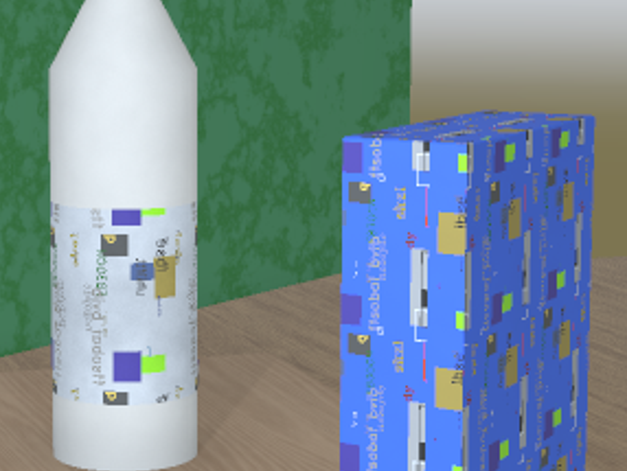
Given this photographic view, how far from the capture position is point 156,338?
1.048m

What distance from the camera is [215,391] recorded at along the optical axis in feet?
4.110

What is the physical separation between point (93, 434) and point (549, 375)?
31.4 cm

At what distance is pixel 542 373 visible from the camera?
0.849 meters

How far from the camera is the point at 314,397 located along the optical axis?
1239mm

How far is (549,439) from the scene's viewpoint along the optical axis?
0.863m

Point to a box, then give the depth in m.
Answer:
(461,371), 0.766 m

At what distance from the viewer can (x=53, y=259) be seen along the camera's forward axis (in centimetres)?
106.2

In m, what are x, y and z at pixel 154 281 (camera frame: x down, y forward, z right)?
(0.027, 1.042, -0.092)

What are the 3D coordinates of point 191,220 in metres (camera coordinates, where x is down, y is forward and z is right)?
(-0.009, 1.061, -0.072)

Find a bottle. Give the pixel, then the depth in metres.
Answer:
[123, 226], 1.032 metres

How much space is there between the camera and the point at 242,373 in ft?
4.285

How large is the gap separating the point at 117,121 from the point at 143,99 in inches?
0.77

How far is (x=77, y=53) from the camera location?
1.030 metres
